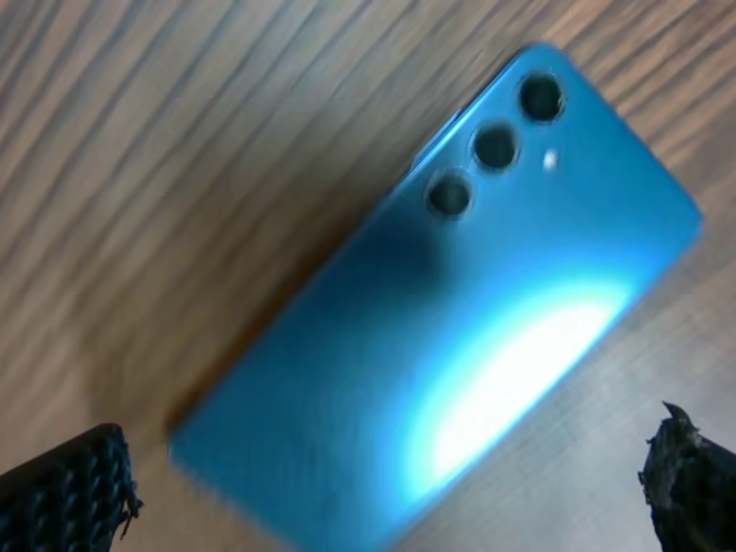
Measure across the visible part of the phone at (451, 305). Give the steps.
Real span ≈ 15.5 cm
Edges: (250, 514), (625, 125)
Span in pixels = √((625 - 250)² + (514 - 125)²) = 540 px
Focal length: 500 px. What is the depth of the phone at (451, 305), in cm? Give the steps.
Depth = focal length × real span / span in pixels = 500 × 15.5 / 540 = 14.4 cm
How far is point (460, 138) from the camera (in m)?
0.130
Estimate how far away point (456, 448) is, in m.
0.152
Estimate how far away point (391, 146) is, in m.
0.136
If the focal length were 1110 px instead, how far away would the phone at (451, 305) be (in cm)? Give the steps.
Depth = focal length × real span / span in pixels = 1110 × 15.5 / 540 = 31.9 cm
